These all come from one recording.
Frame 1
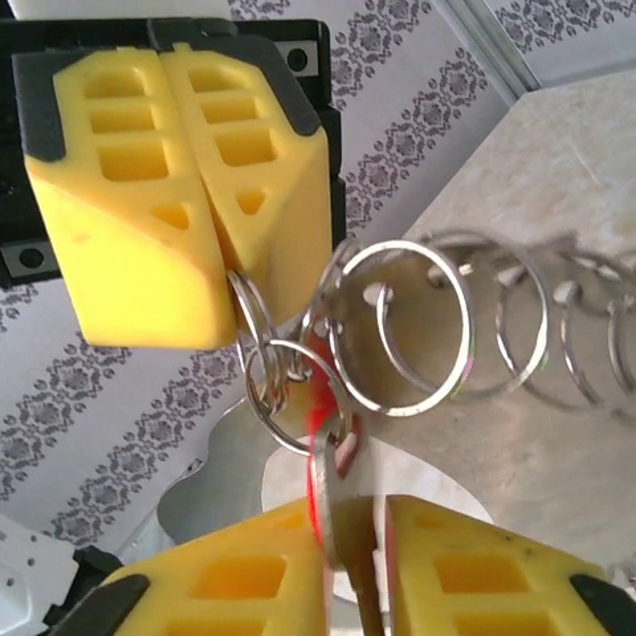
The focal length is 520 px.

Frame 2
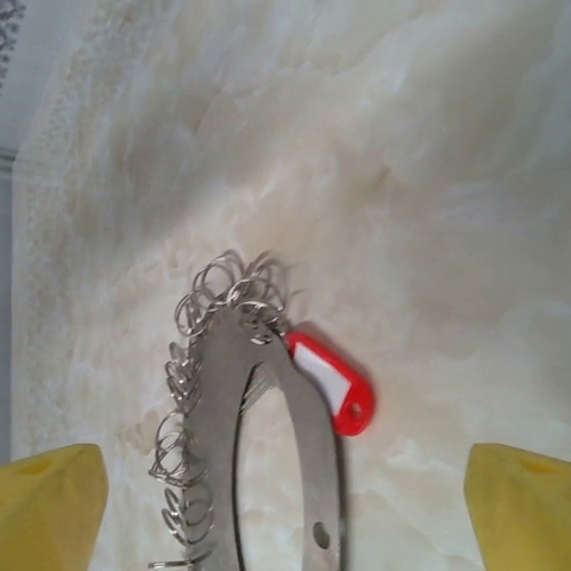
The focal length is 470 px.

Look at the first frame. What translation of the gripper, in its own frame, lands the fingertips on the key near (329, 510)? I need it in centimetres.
left by 0.5, then up by 1.8, then back by 1.6
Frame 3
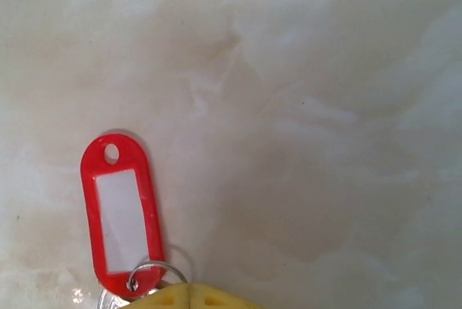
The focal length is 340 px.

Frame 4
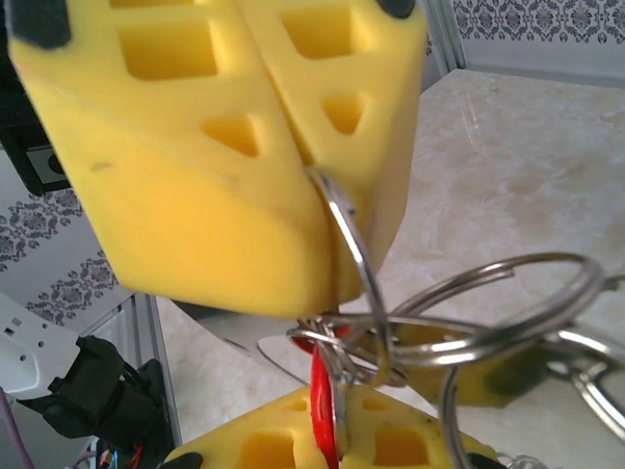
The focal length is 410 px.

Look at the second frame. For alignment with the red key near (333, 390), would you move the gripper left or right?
right
